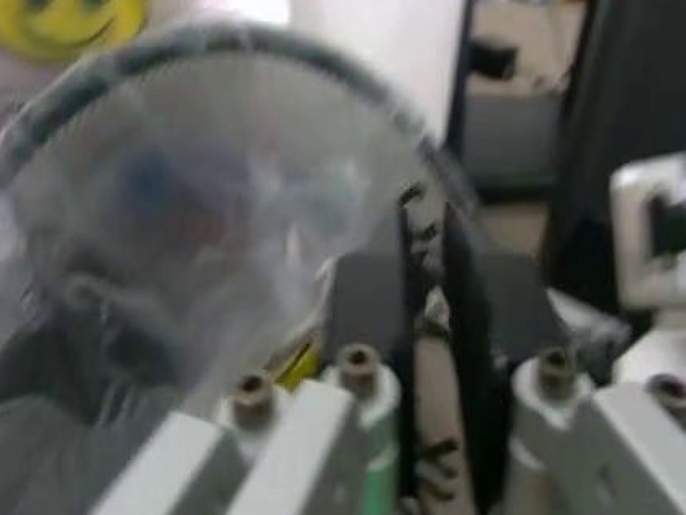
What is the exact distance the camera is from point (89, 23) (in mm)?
387

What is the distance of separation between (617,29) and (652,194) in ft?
1.970

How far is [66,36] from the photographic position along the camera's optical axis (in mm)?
382

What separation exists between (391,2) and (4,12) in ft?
1.331

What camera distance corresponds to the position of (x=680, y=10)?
640mm

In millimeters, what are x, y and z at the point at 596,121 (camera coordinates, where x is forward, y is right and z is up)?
(734, 371, 149)

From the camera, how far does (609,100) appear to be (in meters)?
0.716

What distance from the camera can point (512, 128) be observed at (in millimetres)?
1344

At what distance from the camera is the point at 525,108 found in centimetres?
145.0

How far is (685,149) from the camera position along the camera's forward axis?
692 millimetres

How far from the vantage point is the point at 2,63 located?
0.365 metres

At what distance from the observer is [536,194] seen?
1.149m

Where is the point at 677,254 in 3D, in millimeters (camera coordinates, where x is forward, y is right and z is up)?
(189, 127, 1)

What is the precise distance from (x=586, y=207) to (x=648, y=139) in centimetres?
11.3

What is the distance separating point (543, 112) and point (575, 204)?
0.747 metres

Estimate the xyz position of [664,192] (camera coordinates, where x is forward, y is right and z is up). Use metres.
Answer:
(0.193, 0.124, 0.019)
